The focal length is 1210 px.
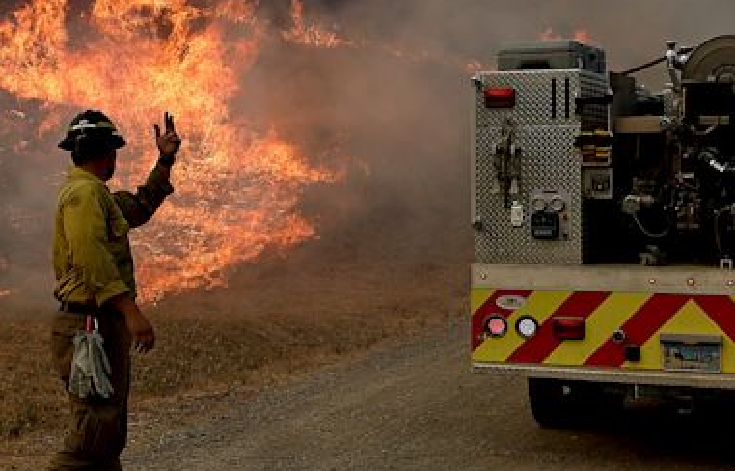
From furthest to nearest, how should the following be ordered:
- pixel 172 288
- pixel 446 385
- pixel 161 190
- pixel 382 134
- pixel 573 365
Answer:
pixel 382 134 → pixel 172 288 → pixel 446 385 → pixel 573 365 → pixel 161 190

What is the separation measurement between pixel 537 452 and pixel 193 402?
10.4 feet

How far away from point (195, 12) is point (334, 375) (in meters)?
16.4

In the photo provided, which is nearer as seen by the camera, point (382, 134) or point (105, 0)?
point (105, 0)

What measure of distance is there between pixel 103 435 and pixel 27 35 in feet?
59.9

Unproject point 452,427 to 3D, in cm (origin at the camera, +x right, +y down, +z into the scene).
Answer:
(61, 139, 873)

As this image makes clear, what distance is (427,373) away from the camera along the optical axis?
10966 mm

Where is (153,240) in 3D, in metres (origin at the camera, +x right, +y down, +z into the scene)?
(-3.40, 0.08, 19.52)

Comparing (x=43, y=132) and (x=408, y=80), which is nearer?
(x=43, y=132)

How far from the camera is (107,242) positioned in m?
5.48

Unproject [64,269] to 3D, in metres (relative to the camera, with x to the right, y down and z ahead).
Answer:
(-1.37, 0.15, 5.58)

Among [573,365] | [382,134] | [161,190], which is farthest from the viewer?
[382,134]

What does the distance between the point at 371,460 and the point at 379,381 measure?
2898mm

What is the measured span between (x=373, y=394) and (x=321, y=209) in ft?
47.7

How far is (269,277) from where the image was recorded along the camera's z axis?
17964 millimetres

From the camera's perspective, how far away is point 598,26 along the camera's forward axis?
33599 mm

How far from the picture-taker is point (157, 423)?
9.15 m

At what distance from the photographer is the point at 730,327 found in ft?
23.1

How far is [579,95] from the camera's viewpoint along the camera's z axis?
24.8 feet

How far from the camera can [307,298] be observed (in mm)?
16250

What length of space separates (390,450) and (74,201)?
11.0 ft

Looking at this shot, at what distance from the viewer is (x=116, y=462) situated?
18.7ft

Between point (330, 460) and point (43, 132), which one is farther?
point (43, 132)
